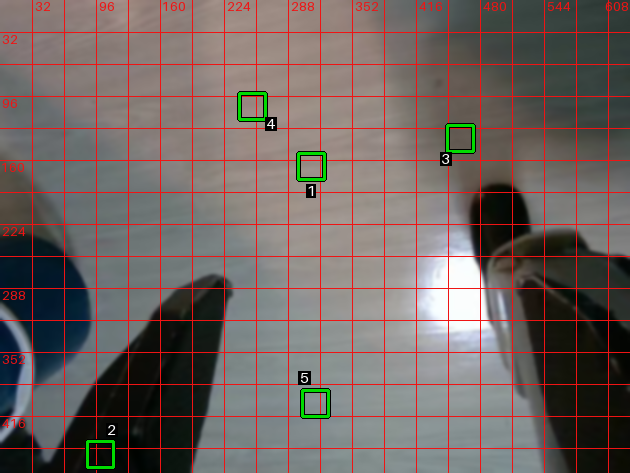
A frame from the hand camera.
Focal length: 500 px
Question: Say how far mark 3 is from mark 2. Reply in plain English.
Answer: It comes to 549 mm.

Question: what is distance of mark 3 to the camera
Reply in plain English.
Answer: 560 mm, roughly.

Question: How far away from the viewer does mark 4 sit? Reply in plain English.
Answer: Approximately 608 mm.

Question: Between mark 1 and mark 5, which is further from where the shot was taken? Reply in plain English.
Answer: It would be mark 5.

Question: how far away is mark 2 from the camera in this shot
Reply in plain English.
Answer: It's 67 mm away.

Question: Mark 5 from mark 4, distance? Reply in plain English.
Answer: Around 422 mm, point to point.

